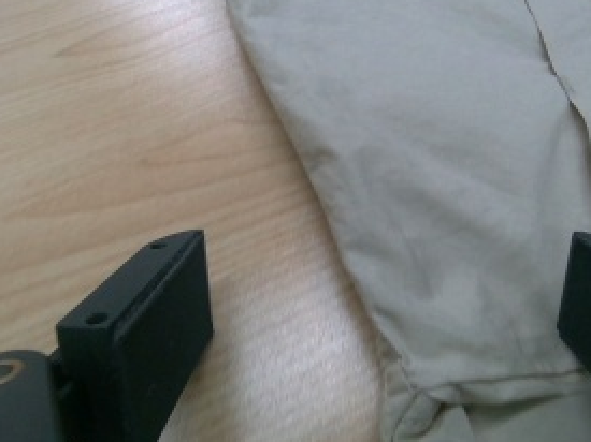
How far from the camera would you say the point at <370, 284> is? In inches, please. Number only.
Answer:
3.7
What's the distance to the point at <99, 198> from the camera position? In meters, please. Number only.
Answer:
0.127
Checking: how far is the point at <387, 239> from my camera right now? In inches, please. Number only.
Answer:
3.9
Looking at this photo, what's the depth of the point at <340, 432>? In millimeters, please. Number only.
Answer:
93
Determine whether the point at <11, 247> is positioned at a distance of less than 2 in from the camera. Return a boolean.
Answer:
false
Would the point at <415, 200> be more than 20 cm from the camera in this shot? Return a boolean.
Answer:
false
